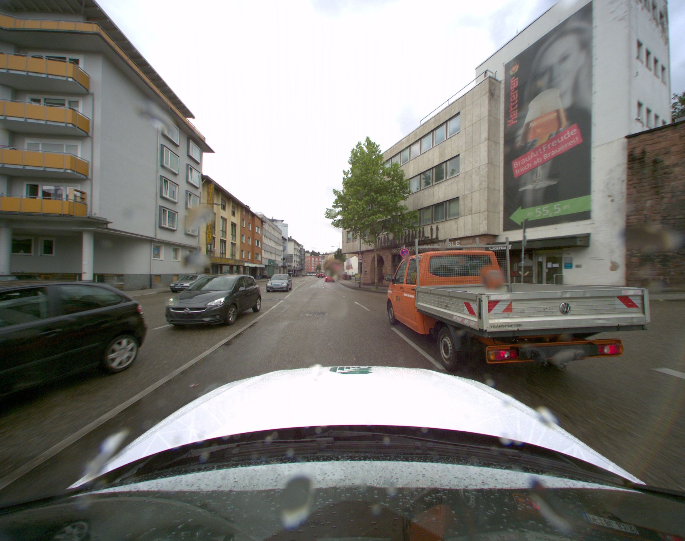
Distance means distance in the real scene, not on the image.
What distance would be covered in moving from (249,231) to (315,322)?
4587cm

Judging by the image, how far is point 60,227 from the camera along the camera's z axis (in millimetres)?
16606

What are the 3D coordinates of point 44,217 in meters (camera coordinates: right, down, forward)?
(-18.19, -3.06, 15.39)

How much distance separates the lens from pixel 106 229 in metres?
17.2

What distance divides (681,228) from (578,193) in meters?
4.28

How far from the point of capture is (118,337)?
3.96 m

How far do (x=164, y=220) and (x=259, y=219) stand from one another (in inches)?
1245

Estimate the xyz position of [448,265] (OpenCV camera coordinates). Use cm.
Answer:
(186, -7, 472)

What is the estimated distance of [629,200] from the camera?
12085mm

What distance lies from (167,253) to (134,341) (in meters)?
24.6

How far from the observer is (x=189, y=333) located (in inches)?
259

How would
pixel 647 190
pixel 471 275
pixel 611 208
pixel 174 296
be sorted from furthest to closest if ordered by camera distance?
1. pixel 611 208
2. pixel 647 190
3. pixel 174 296
4. pixel 471 275

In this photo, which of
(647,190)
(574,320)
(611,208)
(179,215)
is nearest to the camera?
(574,320)

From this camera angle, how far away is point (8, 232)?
16263mm

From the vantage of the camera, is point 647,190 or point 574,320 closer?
point 574,320

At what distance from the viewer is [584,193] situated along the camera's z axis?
1390cm

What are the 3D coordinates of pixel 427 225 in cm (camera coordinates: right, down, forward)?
(714, -383, 2285)

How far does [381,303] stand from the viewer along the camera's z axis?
38.5ft

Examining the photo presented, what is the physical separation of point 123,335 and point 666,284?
749 inches

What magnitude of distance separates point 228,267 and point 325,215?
27.1m

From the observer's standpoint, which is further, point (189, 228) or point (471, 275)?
point (189, 228)

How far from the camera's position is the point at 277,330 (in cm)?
673

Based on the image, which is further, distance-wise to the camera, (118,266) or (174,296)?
(118,266)
